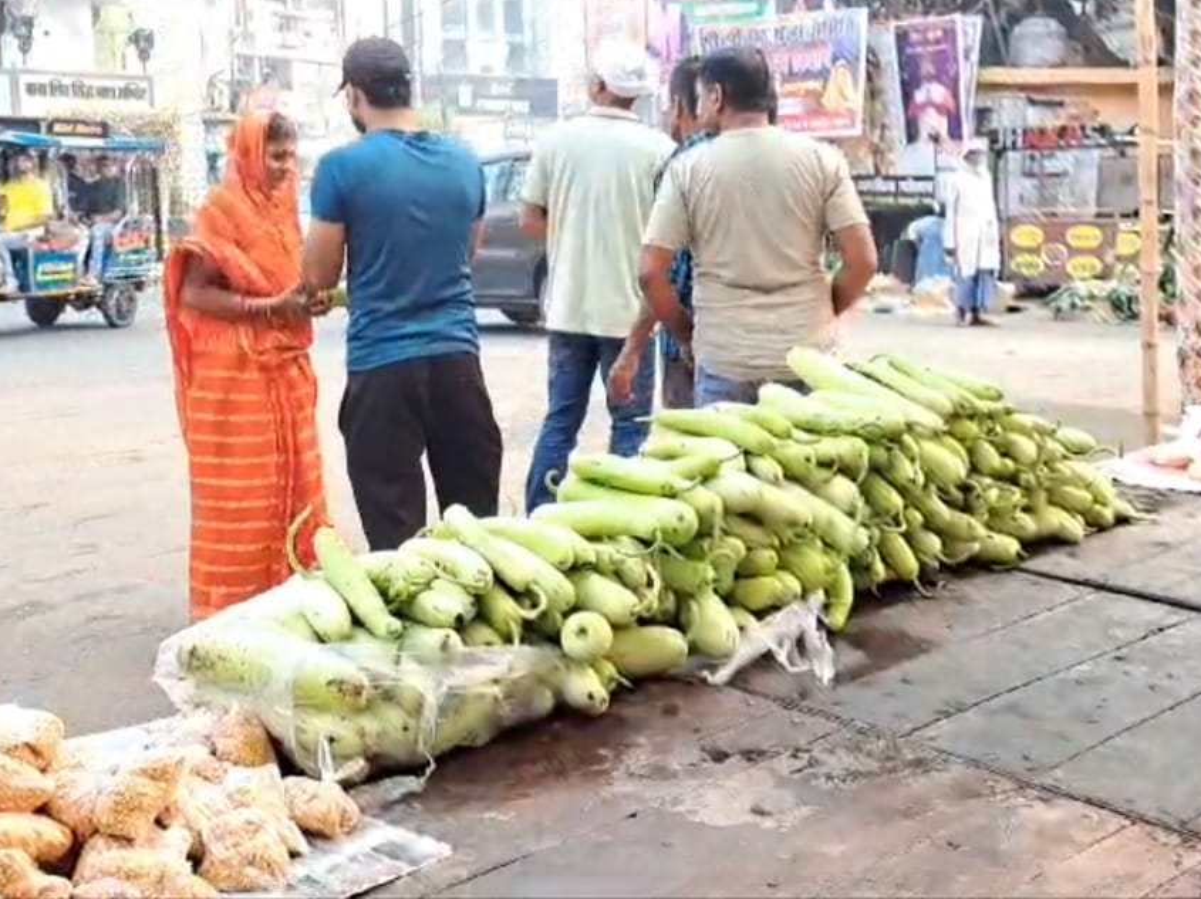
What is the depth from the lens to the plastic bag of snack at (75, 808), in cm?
223.5
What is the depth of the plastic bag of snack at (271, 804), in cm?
231.4
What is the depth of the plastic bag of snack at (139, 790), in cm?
221.5
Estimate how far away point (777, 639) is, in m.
3.053
